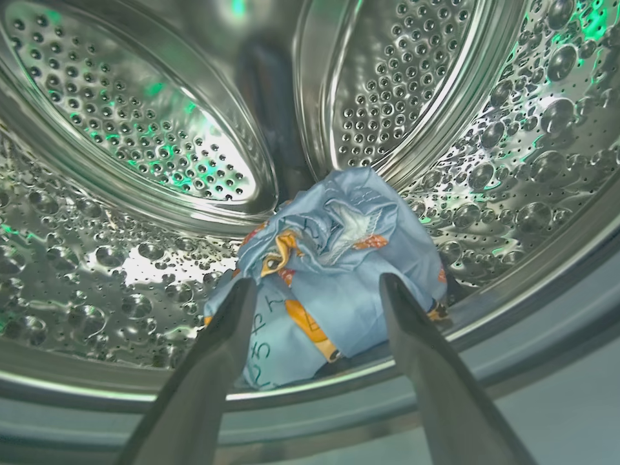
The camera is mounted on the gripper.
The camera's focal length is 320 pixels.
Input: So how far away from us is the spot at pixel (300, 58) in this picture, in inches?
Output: 11.7 inches or so.
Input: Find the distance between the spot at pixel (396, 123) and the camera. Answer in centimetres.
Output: It's about 35.7 centimetres away.
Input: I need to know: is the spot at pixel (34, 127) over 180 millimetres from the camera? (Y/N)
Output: Y
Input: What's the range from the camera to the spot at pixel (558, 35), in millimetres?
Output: Looks like 233 millimetres.
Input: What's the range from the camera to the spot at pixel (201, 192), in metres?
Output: The camera is 0.391 metres from the spot at pixel (201, 192).
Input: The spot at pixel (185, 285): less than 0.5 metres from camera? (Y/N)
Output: Y
